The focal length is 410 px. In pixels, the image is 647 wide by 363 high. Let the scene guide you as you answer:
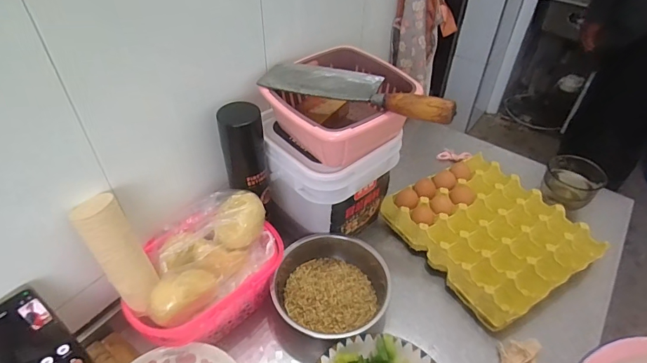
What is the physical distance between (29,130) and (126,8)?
0.782 ft

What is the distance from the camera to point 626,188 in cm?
207.1

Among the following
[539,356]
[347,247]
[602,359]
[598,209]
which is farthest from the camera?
[598,209]

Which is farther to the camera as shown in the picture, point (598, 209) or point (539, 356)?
point (598, 209)

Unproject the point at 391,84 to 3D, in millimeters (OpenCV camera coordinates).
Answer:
(111, -158, 661)

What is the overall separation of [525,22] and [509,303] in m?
1.959

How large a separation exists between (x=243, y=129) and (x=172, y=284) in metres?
0.232

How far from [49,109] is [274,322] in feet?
1.562

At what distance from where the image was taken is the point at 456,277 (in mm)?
672

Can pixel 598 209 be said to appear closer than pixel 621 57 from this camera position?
Yes

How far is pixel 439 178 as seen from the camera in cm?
82.1

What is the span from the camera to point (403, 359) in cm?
57.7

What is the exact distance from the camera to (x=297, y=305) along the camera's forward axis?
2.101 ft

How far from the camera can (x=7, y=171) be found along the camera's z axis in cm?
57.8

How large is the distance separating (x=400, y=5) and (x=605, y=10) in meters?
0.780

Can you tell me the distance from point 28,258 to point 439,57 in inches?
82.64

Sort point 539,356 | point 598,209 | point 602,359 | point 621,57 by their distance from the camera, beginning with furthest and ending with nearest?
point 621,57
point 598,209
point 539,356
point 602,359

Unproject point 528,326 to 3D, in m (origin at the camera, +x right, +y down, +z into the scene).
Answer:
(0.327, 0.232, 0.650)

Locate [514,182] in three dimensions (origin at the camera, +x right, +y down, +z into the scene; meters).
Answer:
(0.381, 0.002, 0.809)

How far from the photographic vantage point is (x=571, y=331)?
0.656m

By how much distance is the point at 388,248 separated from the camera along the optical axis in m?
0.761

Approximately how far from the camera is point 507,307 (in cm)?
62.5

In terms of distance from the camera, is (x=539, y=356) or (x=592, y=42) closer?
(x=539, y=356)
